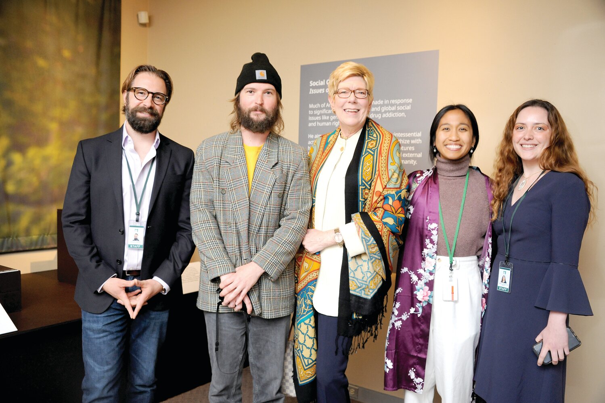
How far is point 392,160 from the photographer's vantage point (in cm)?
208

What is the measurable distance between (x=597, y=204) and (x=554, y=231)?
97cm

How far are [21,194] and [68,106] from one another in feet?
2.87

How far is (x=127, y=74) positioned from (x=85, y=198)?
2928 mm

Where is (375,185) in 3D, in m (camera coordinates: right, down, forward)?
(0.35, -0.07, 2.06)

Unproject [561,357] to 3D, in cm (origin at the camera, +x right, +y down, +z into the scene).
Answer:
(109, 66, 184)

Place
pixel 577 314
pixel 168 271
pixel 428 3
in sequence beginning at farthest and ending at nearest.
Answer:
pixel 428 3, pixel 168 271, pixel 577 314

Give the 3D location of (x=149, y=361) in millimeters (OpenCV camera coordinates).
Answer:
(-762, 795, 2172)

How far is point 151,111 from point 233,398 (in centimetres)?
143

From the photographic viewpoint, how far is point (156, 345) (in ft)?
7.18

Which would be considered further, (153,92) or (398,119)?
(398,119)

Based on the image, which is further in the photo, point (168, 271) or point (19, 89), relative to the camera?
point (19, 89)

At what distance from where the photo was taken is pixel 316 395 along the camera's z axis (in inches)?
84.2

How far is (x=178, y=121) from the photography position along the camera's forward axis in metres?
4.59

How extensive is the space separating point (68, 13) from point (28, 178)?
1528mm

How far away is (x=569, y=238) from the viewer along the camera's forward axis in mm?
1850

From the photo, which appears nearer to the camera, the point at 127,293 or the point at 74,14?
the point at 127,293

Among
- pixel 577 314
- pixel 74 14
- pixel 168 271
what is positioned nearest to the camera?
pixel 577 314

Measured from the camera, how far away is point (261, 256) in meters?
1.94

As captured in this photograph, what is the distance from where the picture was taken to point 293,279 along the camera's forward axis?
2.12 m

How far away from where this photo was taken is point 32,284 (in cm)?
334

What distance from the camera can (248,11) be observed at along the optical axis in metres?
4.03

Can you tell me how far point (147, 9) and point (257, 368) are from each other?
416 cm
